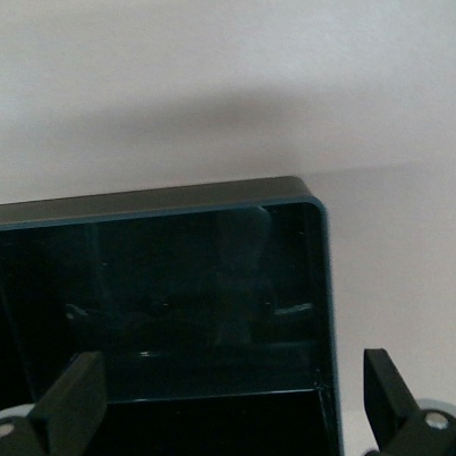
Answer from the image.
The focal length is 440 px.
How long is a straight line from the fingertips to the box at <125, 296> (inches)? About 11.5 in
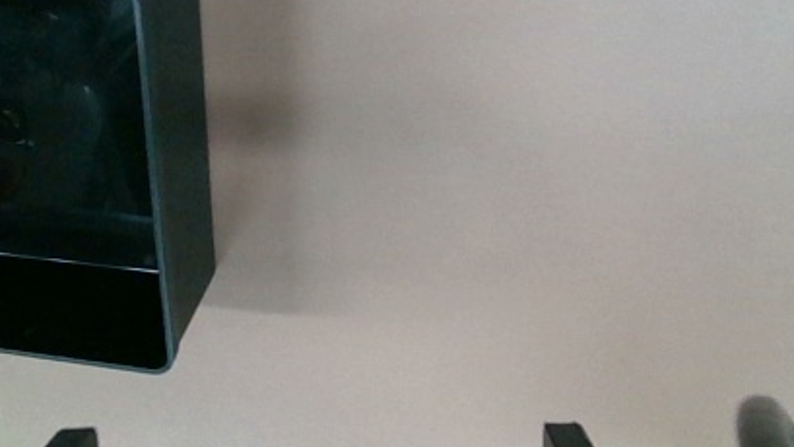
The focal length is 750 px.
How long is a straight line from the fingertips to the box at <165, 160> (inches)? About 11.1 in
